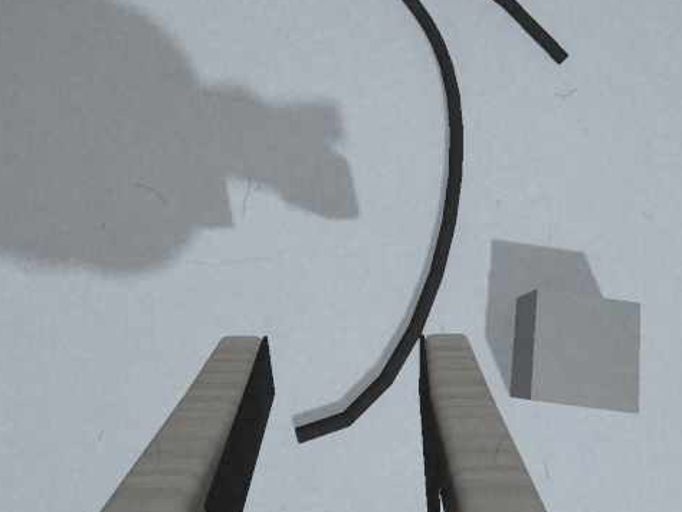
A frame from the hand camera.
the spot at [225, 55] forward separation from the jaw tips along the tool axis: 4.2 in
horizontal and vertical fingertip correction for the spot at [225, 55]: 1.9 in left, 1.9 in up
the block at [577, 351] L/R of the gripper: right
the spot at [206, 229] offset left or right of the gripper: 1.9 in left
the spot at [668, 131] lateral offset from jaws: 4.3 in right
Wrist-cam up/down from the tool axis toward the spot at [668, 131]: up
